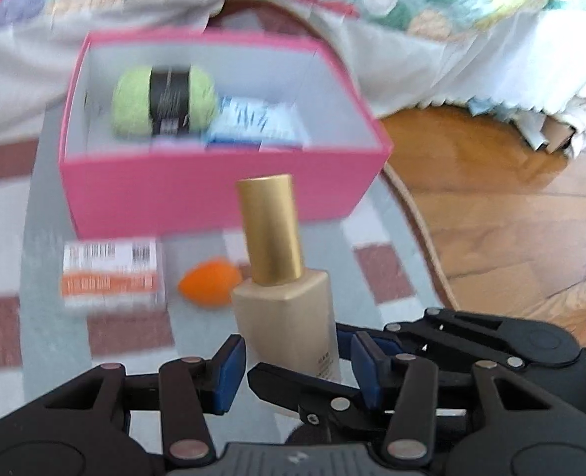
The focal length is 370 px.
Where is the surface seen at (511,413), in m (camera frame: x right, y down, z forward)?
(0.047, 0.037, 0.062)

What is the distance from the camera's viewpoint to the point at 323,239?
0.393m

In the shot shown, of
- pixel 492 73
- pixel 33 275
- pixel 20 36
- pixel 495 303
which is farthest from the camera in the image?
pixel 492 73

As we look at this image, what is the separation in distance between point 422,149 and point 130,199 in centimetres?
46.4

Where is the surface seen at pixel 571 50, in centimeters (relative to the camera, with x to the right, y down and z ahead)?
(50.7, -35.3, 47.1)

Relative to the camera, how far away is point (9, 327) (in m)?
0.240

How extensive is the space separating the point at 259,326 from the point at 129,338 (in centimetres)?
17.8

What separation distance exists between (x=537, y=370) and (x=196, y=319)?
0.256 m

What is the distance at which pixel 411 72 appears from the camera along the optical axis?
1.630ft

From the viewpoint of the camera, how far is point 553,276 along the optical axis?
512 millimetres

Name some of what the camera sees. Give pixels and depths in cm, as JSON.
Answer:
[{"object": "pink box", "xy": [212, 188], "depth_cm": 29.8}, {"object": "checked rug", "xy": [19, 327], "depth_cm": 24.3}, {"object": "orange sponge", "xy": [210, 279], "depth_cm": 29.7}, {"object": "green yarn ball", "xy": [165, 101], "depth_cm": 34.9}, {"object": "gold cap", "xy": [273, 234], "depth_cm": 15.5}, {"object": "blue-white packet", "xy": [257, 125], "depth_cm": 43.6}]

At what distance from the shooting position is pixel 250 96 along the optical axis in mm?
467

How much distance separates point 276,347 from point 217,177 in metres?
0.177

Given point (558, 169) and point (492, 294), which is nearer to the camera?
point (492, 294)

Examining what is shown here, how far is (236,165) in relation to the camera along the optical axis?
28.4cm

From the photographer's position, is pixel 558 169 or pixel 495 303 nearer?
pixel 495 303

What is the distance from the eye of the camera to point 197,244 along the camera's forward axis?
0.342m

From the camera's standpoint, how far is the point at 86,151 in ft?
1.171
